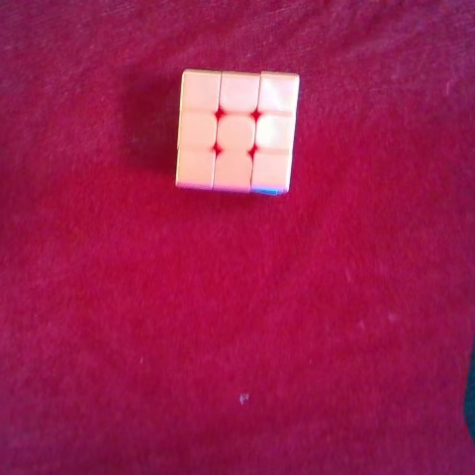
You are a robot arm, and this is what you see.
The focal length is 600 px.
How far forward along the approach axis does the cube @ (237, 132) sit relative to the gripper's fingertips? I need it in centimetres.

18.8 cm.

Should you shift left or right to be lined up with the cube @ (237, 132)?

Right.

